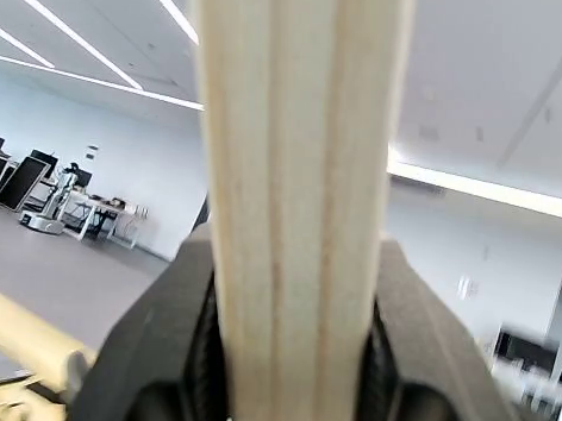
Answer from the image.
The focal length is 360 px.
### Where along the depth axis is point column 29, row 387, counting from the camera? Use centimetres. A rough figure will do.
70

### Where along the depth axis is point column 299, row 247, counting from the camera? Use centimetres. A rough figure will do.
5

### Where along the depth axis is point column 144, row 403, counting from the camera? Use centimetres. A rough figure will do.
5

